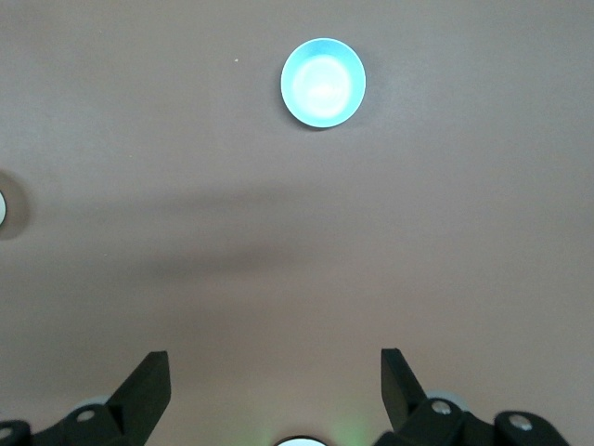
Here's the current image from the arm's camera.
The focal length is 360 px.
Input: What's the distance from my viewpoint to the point at 341,229?
Output: About 596 millimetres from the camera.
Input: From this vantage point, how far off is the point at 522,282?
Output: That's 610 millimetres.
Input: Which is closer: the point at 368,394, the point at 526,21?
Output: The point at 526,21 is closest.
Input: Distance of the point at 526,21 relative to the point at 522,282?
Output: Best guess: 410 millimetres.
Input: What's the distance from my viewpoint to the point at 555,95?
Output: Approximately 544 millimetres.
Input: Q: distance between the point at 277,292 and the point at 297,227?
Output: Somewhere around 120 millimetres.
Input: For the log: distance between the point at 555,95 and the point at 341,229?
Output: Roughly 386 millimetres.
Input: From where this photo was taken, how far away is the point at 297,227?
Output: Somewhere near 597 millimetres.
